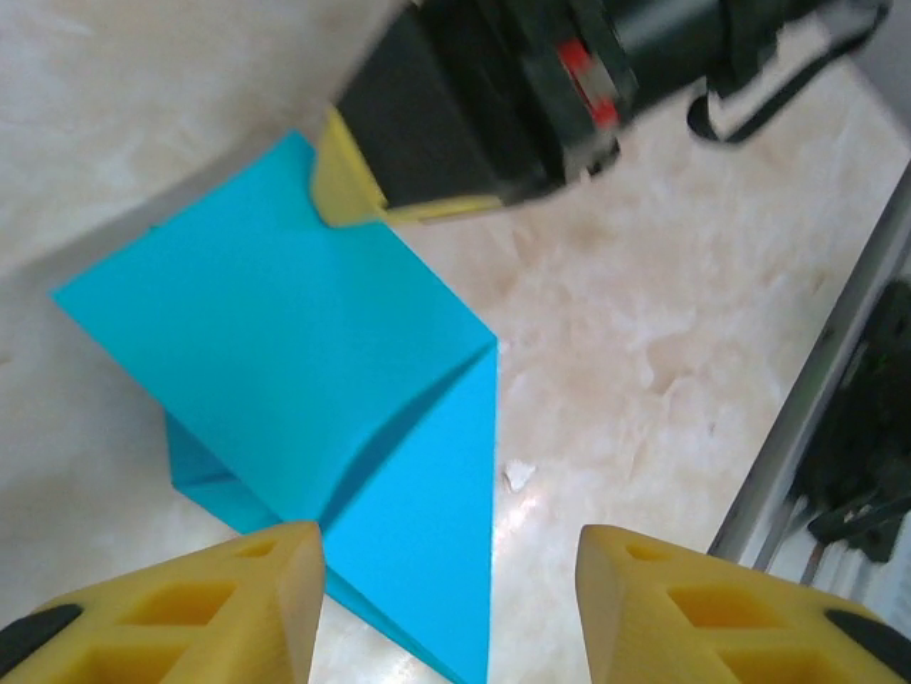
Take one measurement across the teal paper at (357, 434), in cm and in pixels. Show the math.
Physical size ≈ 15.8 cm
Edge pixels: (157, 228), (490, 572)
Size in the image = √((490 − 157)² + (572 − 228)²) = 479 px
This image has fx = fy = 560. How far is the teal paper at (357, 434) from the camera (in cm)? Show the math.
Depth = focal length × physical size ÷ size in the image = 560 × 15.8 ÷ 479 = 18.5 cm
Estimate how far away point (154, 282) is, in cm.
16.5
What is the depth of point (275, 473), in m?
0.169
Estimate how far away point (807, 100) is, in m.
0.411
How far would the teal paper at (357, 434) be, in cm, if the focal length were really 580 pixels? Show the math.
Depth = focal length × physical size ÷ size in the image = 580 × 15.8 ÷ 479 = 19.1 cm
